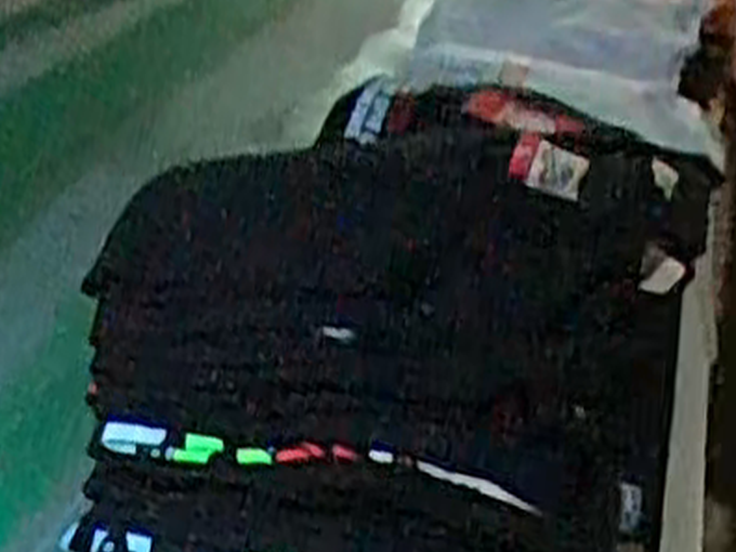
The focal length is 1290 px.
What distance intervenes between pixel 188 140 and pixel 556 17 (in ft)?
1.279

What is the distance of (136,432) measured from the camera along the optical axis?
0.684 m

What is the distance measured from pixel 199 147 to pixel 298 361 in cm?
72.9

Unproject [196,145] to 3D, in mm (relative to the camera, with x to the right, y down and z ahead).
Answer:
(-178, -135, 1335)

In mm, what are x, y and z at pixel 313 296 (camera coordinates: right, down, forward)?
(-28, 10, 651)

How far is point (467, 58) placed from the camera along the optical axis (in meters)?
1.139

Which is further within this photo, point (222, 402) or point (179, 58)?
point (179, 58)

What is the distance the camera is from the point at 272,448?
26.36 inches

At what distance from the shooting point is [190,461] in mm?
687

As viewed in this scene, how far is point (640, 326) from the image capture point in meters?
0.764

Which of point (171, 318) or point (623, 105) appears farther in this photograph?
point (623, 105)

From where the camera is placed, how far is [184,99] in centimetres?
128.5

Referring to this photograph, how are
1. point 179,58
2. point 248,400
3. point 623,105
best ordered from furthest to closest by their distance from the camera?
point 179,58
point 623,105
point 248,400

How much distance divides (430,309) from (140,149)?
2.502 feet

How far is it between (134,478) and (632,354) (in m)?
0.302

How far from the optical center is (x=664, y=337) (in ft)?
2.497

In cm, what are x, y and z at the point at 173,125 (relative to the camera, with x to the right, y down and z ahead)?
(-19.8, -15.4, 131.6)

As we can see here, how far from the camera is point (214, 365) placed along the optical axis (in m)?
0.666

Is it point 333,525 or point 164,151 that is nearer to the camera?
point 333,525

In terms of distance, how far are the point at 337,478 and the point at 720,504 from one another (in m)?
2.007

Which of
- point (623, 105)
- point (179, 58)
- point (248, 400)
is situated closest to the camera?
point (248, 400)

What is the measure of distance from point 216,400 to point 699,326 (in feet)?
1.485

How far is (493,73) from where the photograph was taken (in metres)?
1.146
